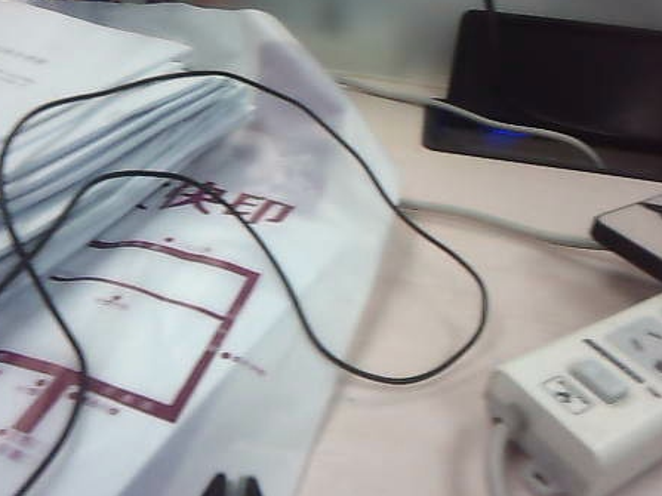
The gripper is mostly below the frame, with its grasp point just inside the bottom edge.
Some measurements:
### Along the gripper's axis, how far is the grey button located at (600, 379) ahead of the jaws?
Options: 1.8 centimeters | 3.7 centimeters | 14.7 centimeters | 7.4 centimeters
14.7 centimeters

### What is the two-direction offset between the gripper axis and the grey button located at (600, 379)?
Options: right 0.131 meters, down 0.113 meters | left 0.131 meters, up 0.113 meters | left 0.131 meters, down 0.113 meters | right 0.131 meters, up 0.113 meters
right 0.131 meters, down 0.113 meters

